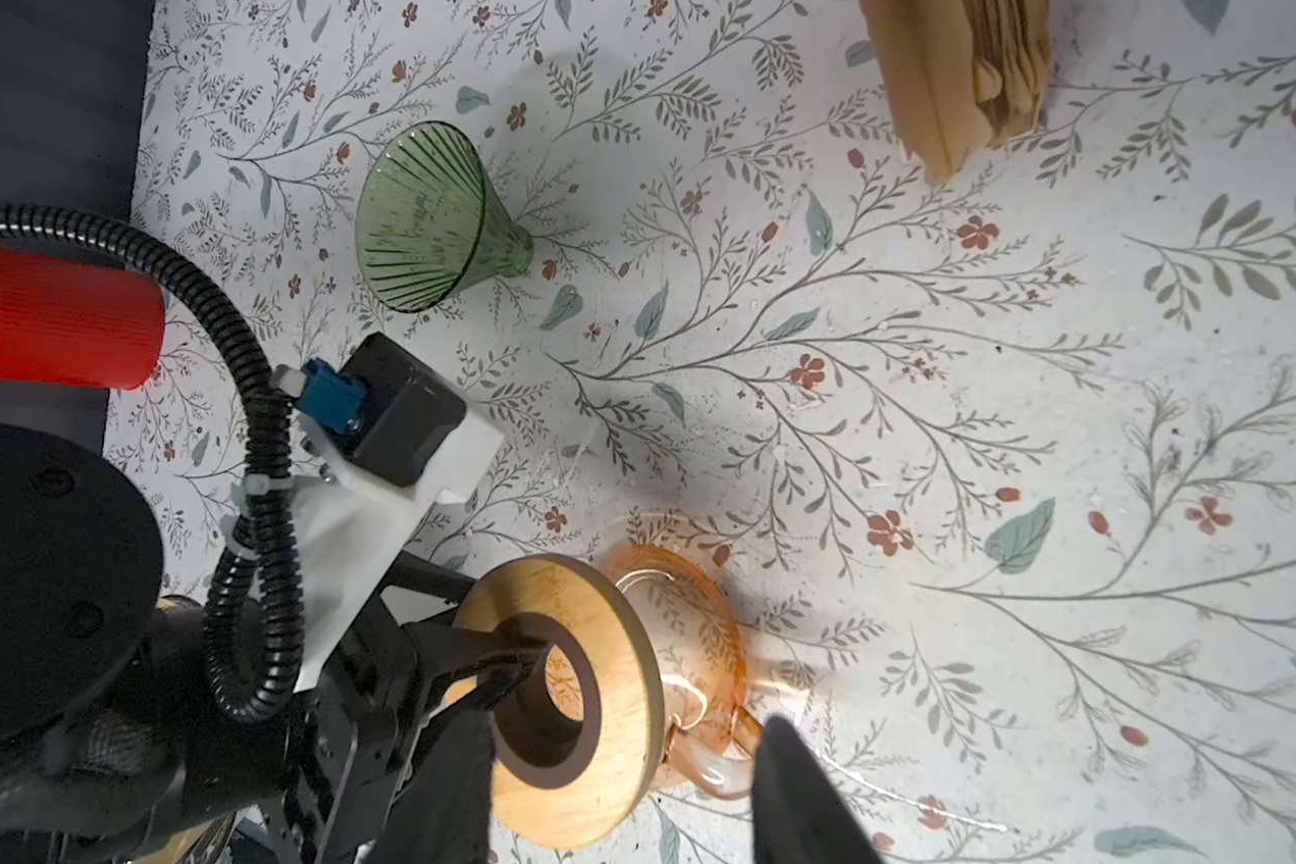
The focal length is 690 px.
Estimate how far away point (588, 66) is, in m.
0.41
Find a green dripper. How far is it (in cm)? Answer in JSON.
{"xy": [443, 239], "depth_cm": 41.0}
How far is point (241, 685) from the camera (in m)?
0.18
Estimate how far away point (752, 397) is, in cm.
33.9
